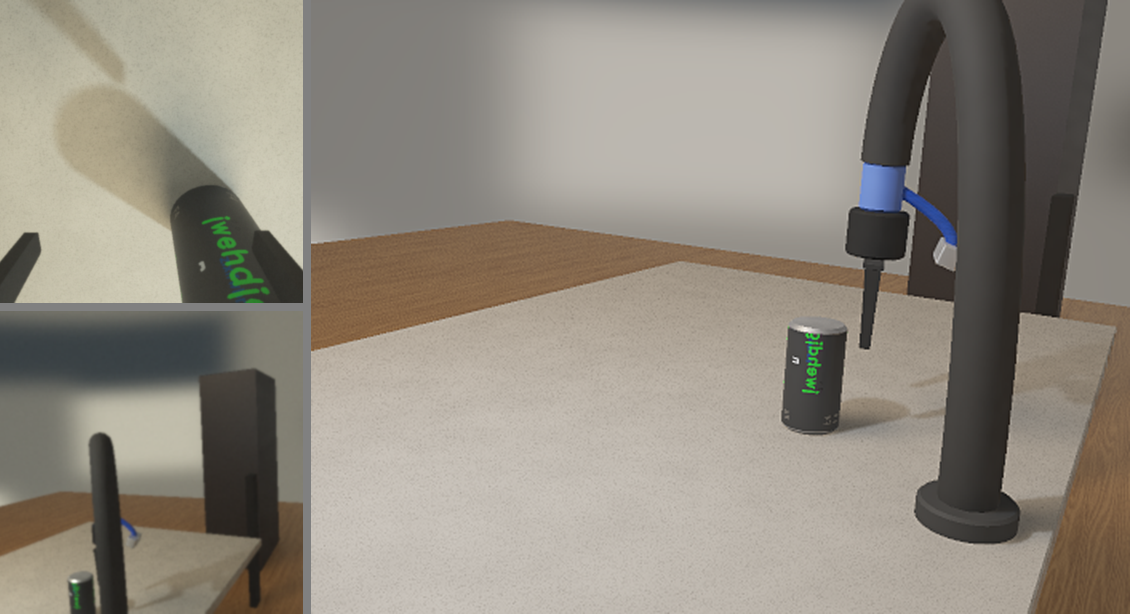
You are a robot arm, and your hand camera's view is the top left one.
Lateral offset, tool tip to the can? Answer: 4.0 cm right
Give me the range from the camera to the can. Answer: 13.9 cm
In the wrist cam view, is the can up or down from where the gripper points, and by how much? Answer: 2.3 cm down
